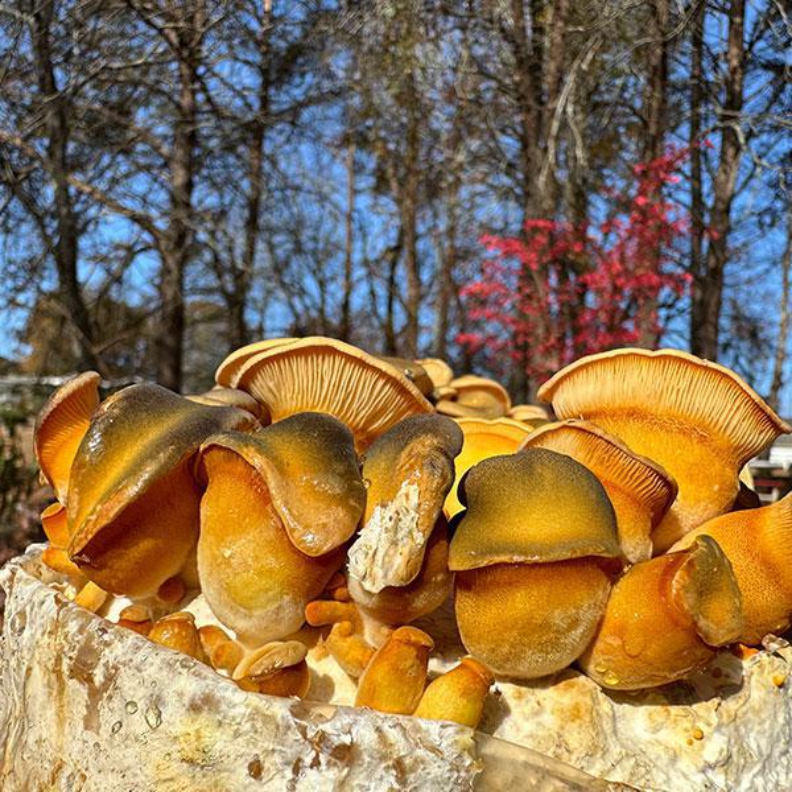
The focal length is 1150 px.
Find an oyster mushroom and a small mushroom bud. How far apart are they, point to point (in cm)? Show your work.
Oyster mushroom: at (275, 522), depth ≈ 30.8 cm
Small mushroom bud: at (396, 673), depth ≈ 29.2 cm
Gap across the image ≈ 4.9 cm
Depth gap = 30.8 - 29.2 = 1.6 cm
Straight-line distance = √(gap across the image² + depth gap²) = √(4.9² + 1.6²) = 5.2 cm
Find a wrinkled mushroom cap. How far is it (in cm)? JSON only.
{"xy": [671, 421], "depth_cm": 34.4}
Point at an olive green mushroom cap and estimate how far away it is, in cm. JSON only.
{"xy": [139, 485], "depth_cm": 30.7}
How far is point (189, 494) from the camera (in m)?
0.326
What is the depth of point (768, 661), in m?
0.328
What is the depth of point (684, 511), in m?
0.343
